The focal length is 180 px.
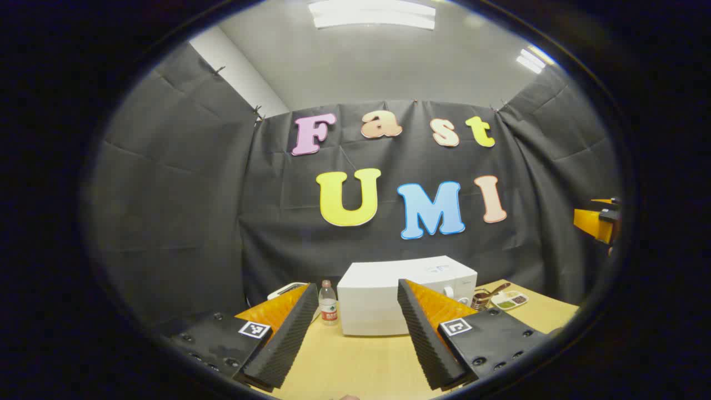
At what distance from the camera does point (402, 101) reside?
1.105 metres

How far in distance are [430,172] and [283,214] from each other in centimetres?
86.6

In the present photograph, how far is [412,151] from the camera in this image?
980 mm

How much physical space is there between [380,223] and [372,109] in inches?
35.43

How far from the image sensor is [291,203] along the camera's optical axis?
93.5 cm

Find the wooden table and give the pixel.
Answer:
[361,361]

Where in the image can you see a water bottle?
[329, 303]

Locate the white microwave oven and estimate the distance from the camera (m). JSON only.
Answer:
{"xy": [375, 302], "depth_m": 0.446}

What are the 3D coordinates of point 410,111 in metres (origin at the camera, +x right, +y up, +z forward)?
(0.387, 0.729, 1.057)

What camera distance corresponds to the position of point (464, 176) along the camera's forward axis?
0.906m

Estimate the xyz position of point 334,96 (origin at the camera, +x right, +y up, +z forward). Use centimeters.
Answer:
(-32.3, 179.7, 219.9)

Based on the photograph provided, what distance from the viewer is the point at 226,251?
759 millimetres

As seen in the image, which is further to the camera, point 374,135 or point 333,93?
point 333,93

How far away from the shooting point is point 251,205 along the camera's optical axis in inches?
36.75

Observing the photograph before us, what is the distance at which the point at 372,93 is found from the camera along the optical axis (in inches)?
81.41

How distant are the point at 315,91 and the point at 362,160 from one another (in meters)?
2.066

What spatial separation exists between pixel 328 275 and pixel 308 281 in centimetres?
12.7

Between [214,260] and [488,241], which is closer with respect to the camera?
[214,260]

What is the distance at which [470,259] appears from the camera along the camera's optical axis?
0.765 meters

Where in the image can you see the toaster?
(288, 288)

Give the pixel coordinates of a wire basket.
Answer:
(481,300)

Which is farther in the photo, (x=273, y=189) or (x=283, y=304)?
(x=273, y=189)
